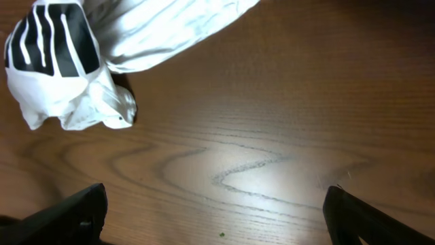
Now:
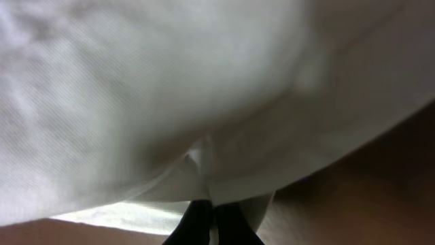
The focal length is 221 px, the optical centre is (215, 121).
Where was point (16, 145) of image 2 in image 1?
[124, 70]
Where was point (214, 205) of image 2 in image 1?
on the gripper
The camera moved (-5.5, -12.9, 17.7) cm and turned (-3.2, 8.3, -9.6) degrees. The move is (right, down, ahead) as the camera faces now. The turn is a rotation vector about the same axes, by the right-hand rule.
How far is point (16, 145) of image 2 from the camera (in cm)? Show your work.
Same point in image 1: (124, 70)
Lens distortion: small
Corrected for the turn = (124, 70) rotated by (3.2, -8.3, 9.6) degrees = (94, 34)
Disparity in y = 34 − 145 = -111 px
Pixels from centre = 34 − 121 = -87 px
Depth = (focal length × move down − pixels from centre × move ahead) ÷ disparity = (221 × (-12.9) − (-87) × 17.7) ÷ (-111) = (-2850.9 − (-1539.9)) ÷ (-111) = -1311 ÷ (-111) = 11.8 cm
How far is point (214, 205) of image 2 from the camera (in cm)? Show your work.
Same point in image 1: it moves with the camera, so can't triangulate
Estimated depth ≈ 7.6 cm
